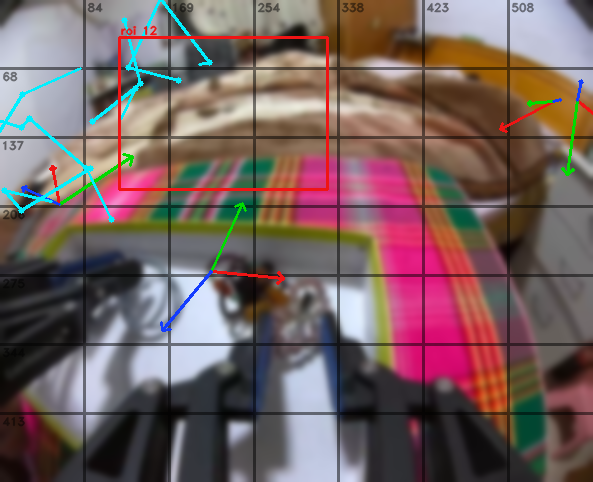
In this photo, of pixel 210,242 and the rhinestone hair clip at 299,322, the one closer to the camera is the rhinestone hair clip at 299,322.
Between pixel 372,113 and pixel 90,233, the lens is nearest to pixel 90,233.
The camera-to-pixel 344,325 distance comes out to 133mm.
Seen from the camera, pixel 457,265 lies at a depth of 160mm.
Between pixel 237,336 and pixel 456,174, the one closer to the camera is pixel 237,336.
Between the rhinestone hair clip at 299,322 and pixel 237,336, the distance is 37mm.
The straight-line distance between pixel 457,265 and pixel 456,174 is 345mm.
